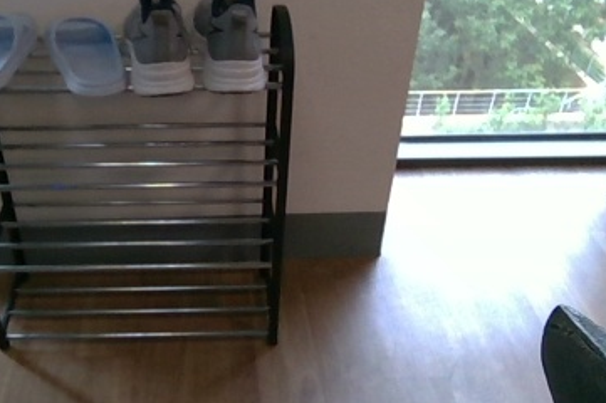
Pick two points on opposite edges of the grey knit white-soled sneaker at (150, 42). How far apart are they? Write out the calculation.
Physical size ≈ 8.6 cm
Edges: (127, 46), (185, 37)
Apparent size = √((185 - 127)² + (46 - 37)²) = 59 px
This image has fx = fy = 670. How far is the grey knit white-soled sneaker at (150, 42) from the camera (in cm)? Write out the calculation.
Depth = focal length · physical size / apparent size = 670 · 8.6 / 59 = 97.7 cm
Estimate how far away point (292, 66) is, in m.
0.97
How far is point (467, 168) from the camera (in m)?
1.62
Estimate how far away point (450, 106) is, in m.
1.67
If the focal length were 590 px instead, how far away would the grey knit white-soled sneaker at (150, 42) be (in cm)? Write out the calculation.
Depth = focal length · physical size / apparent size = 590 · 8.6 / 59 = 86.0 cm
